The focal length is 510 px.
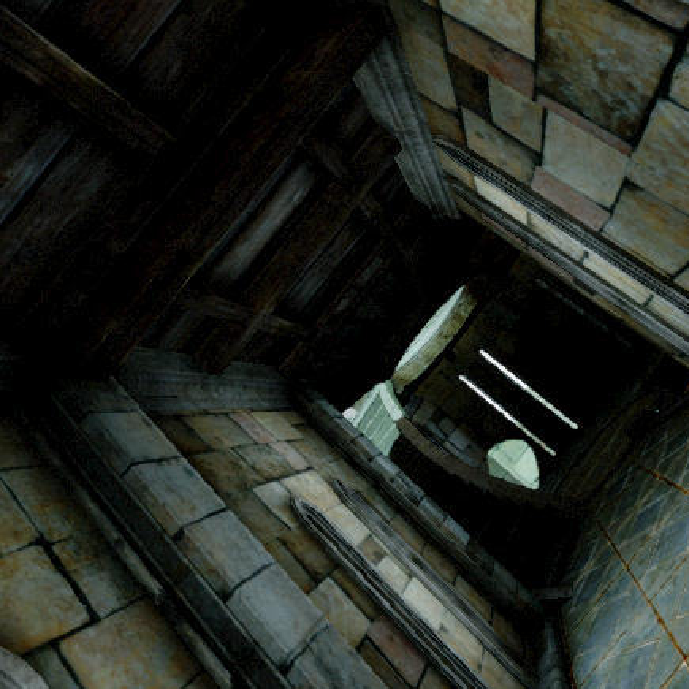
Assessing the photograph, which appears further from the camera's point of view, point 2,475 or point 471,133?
point 471,133

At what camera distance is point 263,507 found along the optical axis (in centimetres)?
404

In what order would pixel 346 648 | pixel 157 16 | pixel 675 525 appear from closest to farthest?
pixel 157 16 < pixel 346 648 < pixel 675 525

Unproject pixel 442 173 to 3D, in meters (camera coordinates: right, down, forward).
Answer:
(1.08, -1.85, 5.23)

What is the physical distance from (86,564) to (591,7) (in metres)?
3.26

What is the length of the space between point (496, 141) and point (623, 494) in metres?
5.25

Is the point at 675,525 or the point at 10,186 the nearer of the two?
the point at 10,186

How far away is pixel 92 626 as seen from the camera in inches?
91.8

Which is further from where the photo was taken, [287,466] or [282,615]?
[287,466]

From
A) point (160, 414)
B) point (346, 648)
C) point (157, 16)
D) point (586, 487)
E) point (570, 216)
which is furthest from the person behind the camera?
point (586, 487)

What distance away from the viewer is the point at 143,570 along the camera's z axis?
272cm

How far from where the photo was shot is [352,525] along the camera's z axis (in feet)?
15.8

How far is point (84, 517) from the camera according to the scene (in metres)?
2.80

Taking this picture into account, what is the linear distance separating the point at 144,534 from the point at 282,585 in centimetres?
80

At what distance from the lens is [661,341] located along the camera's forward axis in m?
4.88

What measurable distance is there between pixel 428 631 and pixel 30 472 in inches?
119

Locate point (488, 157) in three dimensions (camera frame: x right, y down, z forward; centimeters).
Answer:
(119, -154, 393)

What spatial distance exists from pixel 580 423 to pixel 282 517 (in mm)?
11541

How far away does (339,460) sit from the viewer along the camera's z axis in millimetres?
6059

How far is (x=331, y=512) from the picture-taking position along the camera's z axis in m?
4.75

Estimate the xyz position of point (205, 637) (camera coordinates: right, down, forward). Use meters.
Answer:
(-0.65, 1.39, 2.65)

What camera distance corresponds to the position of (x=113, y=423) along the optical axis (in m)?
3.26

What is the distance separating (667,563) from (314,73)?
15.6ft
